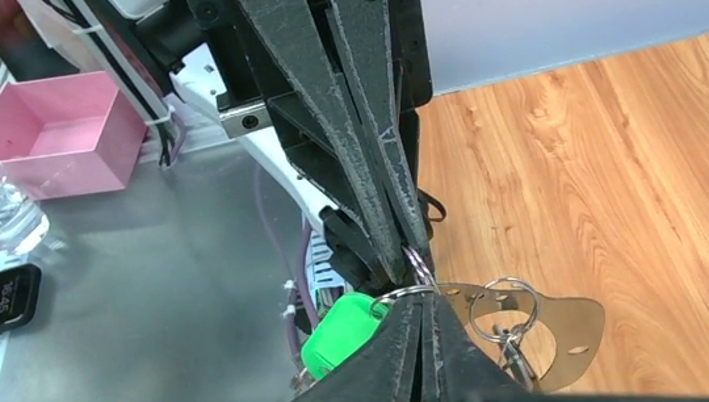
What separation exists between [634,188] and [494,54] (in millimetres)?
267

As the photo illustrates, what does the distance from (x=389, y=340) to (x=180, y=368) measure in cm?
52.5

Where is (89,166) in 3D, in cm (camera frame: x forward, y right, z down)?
(70.6, -30.8, -3.9)

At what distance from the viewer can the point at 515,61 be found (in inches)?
29.50

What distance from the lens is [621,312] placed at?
19.77 inches

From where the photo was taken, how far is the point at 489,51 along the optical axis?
73.5 cm

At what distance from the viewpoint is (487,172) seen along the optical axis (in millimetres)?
633

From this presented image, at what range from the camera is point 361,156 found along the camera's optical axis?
156 millimetres

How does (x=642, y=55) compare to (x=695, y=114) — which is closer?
(x=695, y=114)

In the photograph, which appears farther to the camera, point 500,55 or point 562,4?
point 500,55

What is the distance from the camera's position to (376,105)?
0.157 metres

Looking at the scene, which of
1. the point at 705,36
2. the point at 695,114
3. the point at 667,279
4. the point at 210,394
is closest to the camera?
the point at 667,279

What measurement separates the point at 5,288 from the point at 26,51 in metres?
0.348

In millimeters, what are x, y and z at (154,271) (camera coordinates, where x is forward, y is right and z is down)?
(659, -222, 80)

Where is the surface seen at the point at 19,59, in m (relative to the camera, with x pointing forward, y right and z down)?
(0.844, -0.456, -0.192)

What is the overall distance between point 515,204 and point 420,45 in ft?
1.408

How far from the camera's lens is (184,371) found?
1.886 ft

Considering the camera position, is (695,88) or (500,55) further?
(500,55)

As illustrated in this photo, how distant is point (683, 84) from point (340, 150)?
25.15 inches

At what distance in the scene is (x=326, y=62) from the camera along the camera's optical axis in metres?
0.158

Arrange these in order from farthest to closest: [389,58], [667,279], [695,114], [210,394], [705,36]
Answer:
[705,36], [695,114], [210,394], [667,279], [389,58]

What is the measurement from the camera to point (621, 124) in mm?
628

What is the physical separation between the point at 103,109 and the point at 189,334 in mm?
380
